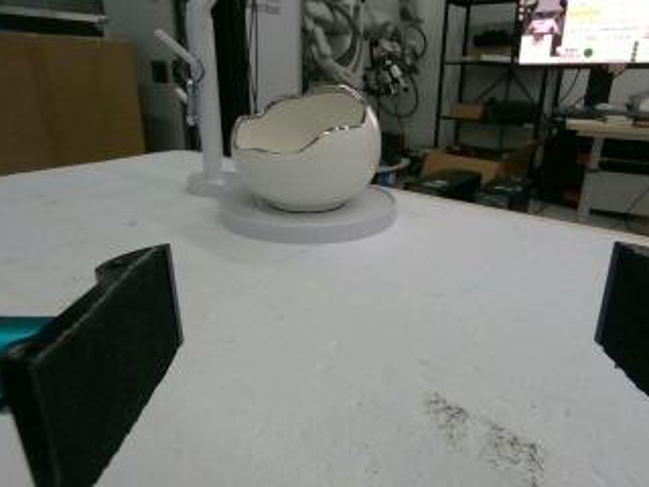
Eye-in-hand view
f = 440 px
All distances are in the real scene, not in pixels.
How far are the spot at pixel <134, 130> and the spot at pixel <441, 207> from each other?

Roughly 204.2 centimeters.

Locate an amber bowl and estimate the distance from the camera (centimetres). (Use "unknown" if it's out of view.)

unknown

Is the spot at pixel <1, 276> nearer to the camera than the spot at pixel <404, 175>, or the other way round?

The spot at pixel <1, 276>, it seems.

